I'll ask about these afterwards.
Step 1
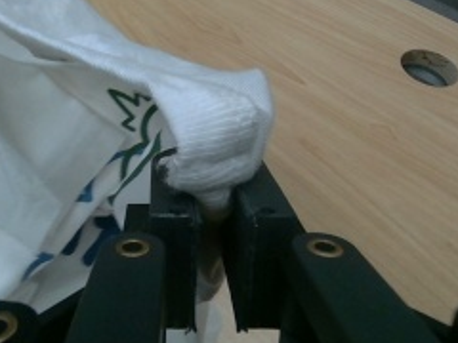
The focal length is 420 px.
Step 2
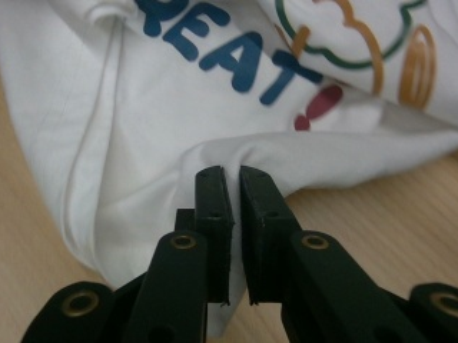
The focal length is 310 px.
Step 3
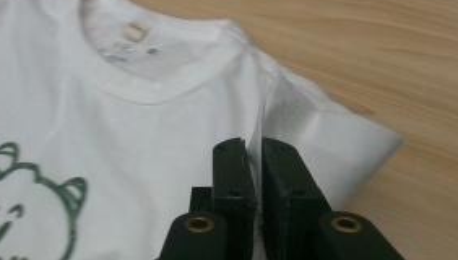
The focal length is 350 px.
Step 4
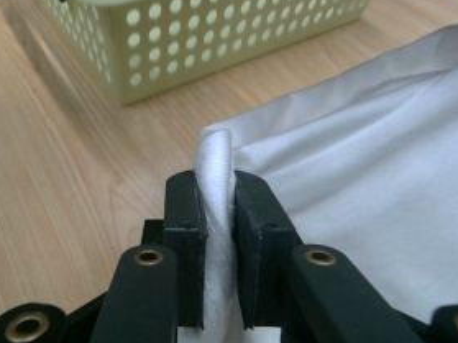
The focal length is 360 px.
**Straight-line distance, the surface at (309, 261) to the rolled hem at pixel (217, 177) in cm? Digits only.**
3.8

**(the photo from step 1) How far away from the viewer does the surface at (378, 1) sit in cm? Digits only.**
45.0

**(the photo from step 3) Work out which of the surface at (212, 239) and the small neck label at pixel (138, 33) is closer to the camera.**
surface at (212, 239)

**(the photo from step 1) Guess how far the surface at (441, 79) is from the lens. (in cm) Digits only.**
39.2

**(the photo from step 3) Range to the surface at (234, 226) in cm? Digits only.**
7.6

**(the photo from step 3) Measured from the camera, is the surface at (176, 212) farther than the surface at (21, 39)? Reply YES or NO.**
NO

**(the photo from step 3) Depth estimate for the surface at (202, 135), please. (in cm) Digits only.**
19.2

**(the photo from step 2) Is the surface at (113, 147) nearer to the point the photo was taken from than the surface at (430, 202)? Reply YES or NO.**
YES

